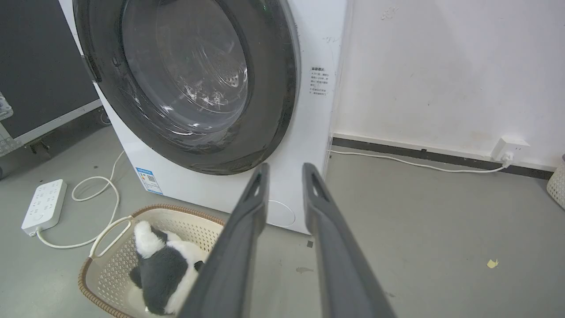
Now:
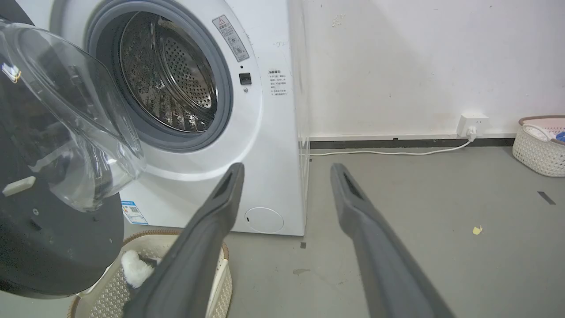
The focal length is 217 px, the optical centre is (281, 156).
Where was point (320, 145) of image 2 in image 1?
[342, 143]
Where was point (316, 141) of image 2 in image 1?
[339, 138]
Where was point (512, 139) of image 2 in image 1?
[549, 173]
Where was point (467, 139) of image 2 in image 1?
[500, 164]
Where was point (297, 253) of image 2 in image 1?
[303, 251]
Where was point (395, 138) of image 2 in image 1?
[423, 150]
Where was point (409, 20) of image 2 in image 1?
[469, 25]
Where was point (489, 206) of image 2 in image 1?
[509, 240]
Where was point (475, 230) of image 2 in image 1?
[490, 263]
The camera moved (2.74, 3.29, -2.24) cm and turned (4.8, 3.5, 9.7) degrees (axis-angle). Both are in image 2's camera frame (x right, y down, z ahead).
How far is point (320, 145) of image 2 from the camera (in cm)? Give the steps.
Same point in image 1: (342, 143)
Lens distortion: small
With the camera's turn undone = (342, 143) rotated by (-4.8, -3.5, -9.7) degrees = (326, 152)
Disparity in y = 152 - 145 = 7 px, too small to triangulate
Estimated depth ≈ 106.4 cm
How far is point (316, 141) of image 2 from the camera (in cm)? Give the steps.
Same point in image 1: (339, 138)
Lens distortion: small
With the camera's turn undone = (339, 138) rotated by (-4.8, -3.5, -9.7) degrees = (323, 148)
Disparity in x = 323 - 316 = 7 px, too small to triangulate
Estimated depth ≈ 105.2 cm
